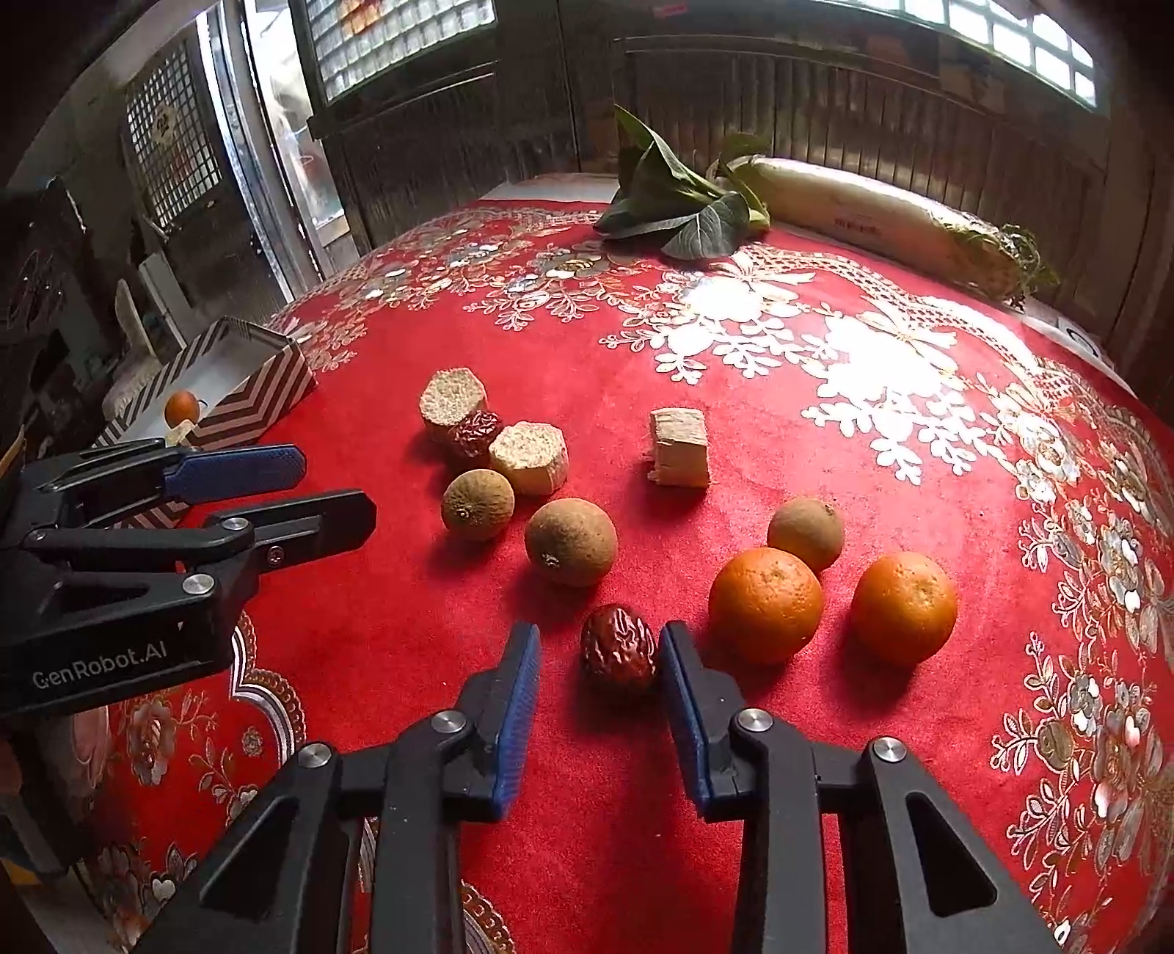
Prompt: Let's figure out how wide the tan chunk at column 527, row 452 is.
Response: Approximately 0.028 metres.

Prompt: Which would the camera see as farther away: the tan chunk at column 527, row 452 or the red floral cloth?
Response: The red floral cloth is further away.

